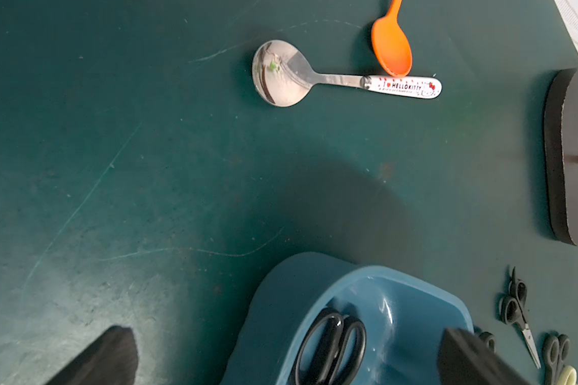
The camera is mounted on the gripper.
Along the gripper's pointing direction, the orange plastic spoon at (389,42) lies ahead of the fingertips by 19.6 cm.
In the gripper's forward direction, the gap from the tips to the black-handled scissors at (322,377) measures 8.0 cm.
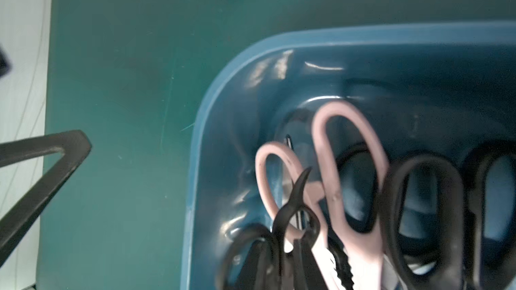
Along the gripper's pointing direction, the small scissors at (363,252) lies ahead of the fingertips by 1.2 cm.
